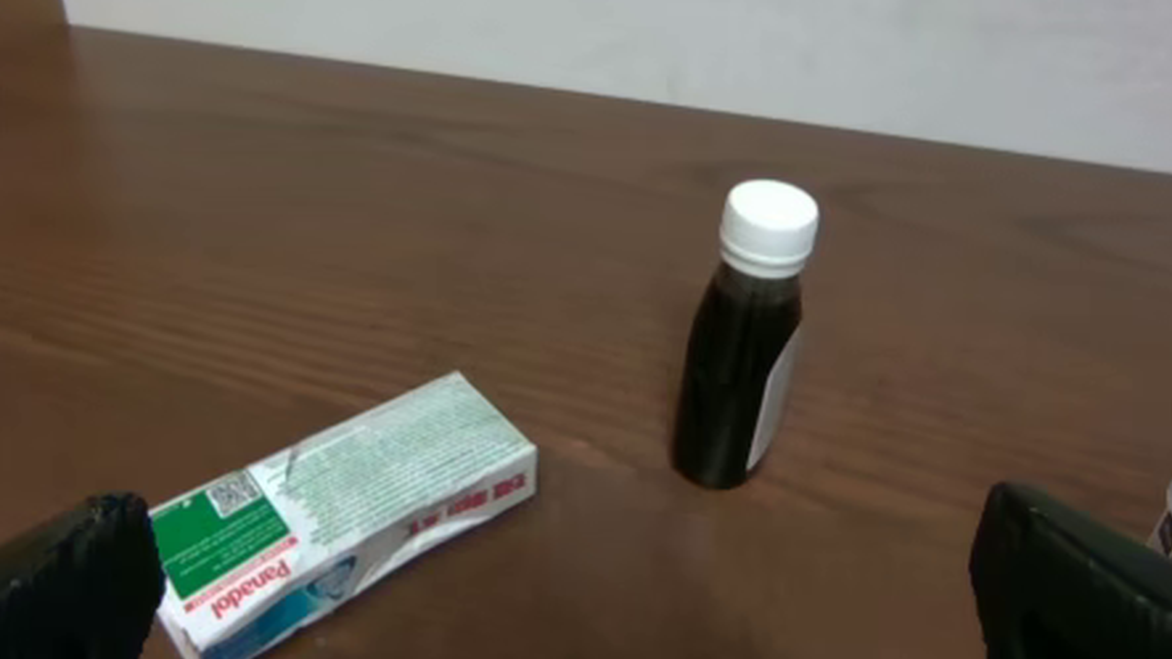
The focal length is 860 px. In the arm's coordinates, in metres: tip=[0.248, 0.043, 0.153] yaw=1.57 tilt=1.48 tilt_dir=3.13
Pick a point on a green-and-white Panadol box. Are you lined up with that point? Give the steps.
Green-and-white Panadol box: at (294, 530)
Where the gripper would land if lowered straight down: below the image
Gap right in the image ≈ -0.065 m
Gap up in the image ≈ 0.108 m
Image right, in the arm's axes = (cos(yaw), sin(yaw)) = (cos(1.57), sin(1.57)) = (0.001, 1.000)
Image up, in the arm's axes = (-sin(yaw), cos(yaw)) = (-1.000, 0.001)
Move = gap right × image right + gap up × image up = -0.065 × (0.001, 1.000) + 0.108 × (-1.000, 0.001) = (-0.108, -0.065) m
Goal = tip + move = (0.248, 0.043) + (-0.108, -0.065) = (0.140, -0.022) m
Distance to move = √((-0.108)² + (-0.065)²) = 0.126 m
Lined up (within 0.02 m)? 0.126 ≥ 0.02, so no
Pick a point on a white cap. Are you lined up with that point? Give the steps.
White cap: at (771, 210)
Where the gripper would land if lowered straight down: below the image
Gap right in the image ≈ 0.075 m
Gap up in the image ≈ 0.171 m
Image right, in the arm's axes = (cos(yaw), sin(yaw)) = (cos(1.57), sin(1.57)) = (0.001, 1.000)
Image up, in the arm's axes = (-sin(yaw), cos(yaw)) = (-1.000, 0.001)
Move = gap right × image right + gap up × image up = 0.075 × (0.001, 1.000) + 0.171 × (-1.000, 0.001) = (-0.171, 0.075) m
Goal = tip + move = (0.248, 0.043) + (-0.171, 0.075) = (0.077, 0.118) m
Distance to move = √((-0.171)² + 0.075²) = 0.187 m
Lined up (within 0.02 m)? 0.187 ≥ 0.02, so no
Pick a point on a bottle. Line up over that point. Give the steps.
Bottle: at (742, 345)
Where the gripper would land if lowered straight down: below the image
Gap right in the image ≈ 0.073 m
Gap up in the image ≈ 0.161 m
Image right, in the arm's axes = (cos(yaw), sin(yaw)) = (cos(1.57), sin(1.57)) = (0.001, 1.000)
Image up, in the arm's axes = (-sin(yaw), cos(yaw)) = (-1.000, 0.001)
Move = gap right × image right + gap up × image up = 0.073 × (0.001, 1.000) + 0.161 × (-1.000, 0.001) = (-0.161, 0.073) m
Goal = tip + move = (0.248, 0.043) + (-0.161, 0.073) = (0.087, 0.116) m
Distance to move = √((-0.161)² + 0.073²) = 0.177 m
Lined up to begin with (within 0.02 m)? 0.177 ≥ 0.02, so no
